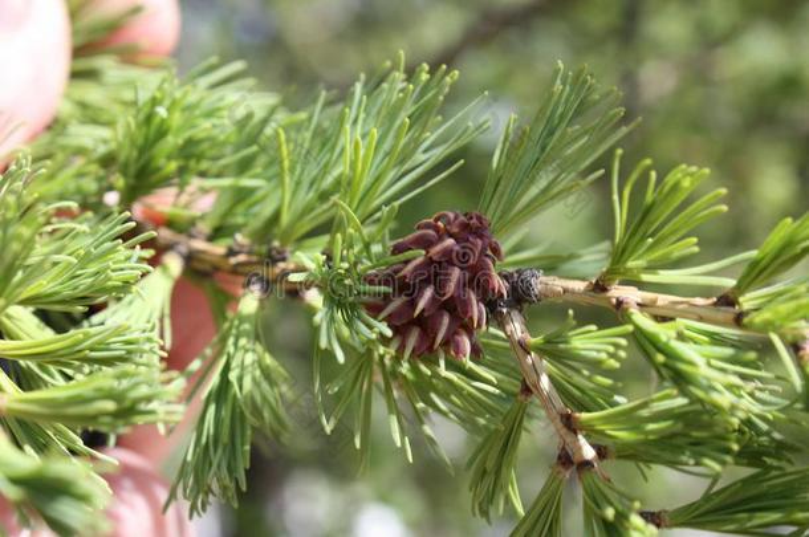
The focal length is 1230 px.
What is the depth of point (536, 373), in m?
0.173
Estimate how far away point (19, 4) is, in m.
0.215
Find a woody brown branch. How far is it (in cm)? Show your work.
Position in the image: (545, 287)
Endpoints: (159, 247), (740, 314)
Apparent span = sqrt((740 - 159)**2 + (314 - 247)**2) = 585 px
True span ~ 8.5 cm
Depth = focal length * true span / apparent span = 1230 * 8.5 / 585 = 17.9 cm
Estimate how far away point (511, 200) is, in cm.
18.5
